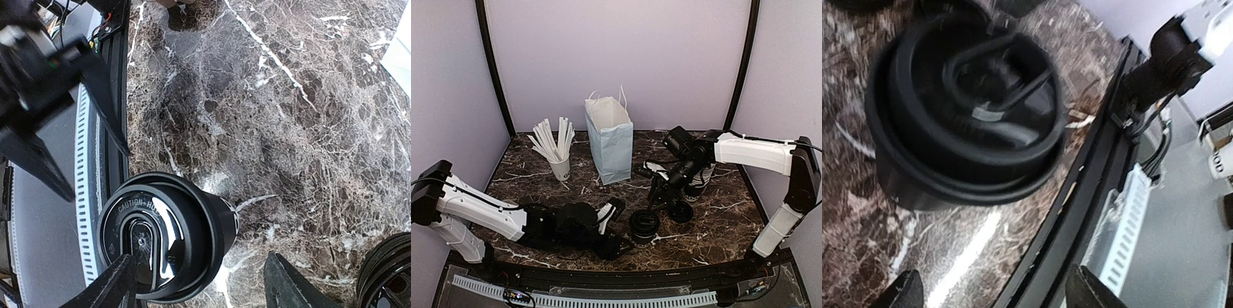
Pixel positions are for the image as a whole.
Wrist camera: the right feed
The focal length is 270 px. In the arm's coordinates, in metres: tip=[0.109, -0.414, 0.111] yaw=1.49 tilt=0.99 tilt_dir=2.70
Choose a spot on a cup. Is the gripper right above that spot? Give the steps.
Cup: pixel (968, 113)
Spot straight below the gripper: (927, 275)
Gap right in the picture ≈ -0.021 m (measured parallel to the ground, though from here the point appears right of the landing spot)
Gap up in the picture ≈ 0.054 m
Picture right, in the arm's axes = (cos(yaw), sin(yaw)) = (cos(1.49), sin(1.49)) = (0.081, 0.997)
Picture up, in the arm's axes = (-sin(yaw), cos(yaw)) = (-0.997, 0.081)
Move = gap right × picture right + gap up × picture up = -0.021 × (0.081, 0.997) + 0.054 × (-0.997, 0.081) = (-0.056, -0.017) m
Goal = tip + move = (0.109, -0.414) + (-0.056, -0.017) = (0.053, -0.431) m
Length of the move = √((-0.056)² + (-0.017)²) = 0.059 m
Lined up (within 0.02 m)? 0.059 ≥ 0.02, so no
